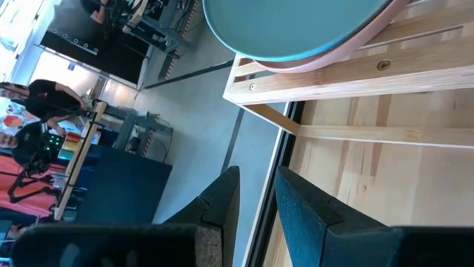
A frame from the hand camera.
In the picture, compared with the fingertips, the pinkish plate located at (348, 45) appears higher.
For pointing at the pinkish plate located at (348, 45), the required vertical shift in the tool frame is up.
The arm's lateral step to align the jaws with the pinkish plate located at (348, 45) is 3 in right.
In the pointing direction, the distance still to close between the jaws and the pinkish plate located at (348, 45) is 4 in.
